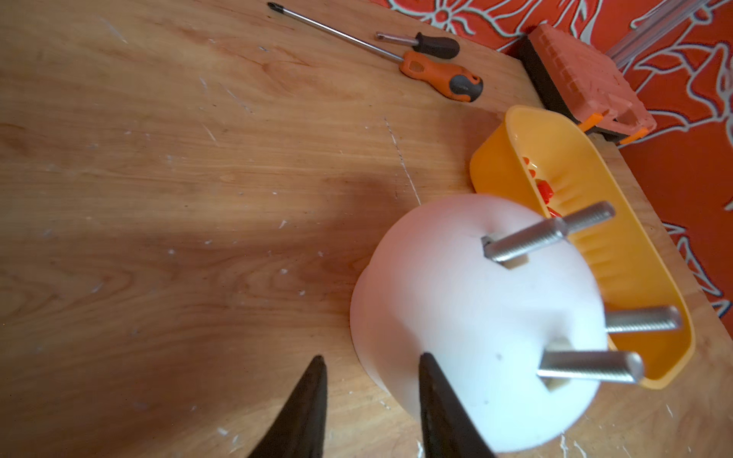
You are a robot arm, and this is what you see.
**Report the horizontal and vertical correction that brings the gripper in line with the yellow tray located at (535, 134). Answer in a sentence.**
Correction is 0.198m to the right and 0.036m up.

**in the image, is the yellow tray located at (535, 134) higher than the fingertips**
Yes.

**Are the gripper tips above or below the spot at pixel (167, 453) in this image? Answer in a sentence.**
The gripper tips appear above the spot at pixel (167, 453) in the image.

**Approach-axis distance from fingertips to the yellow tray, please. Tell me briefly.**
0.257m.

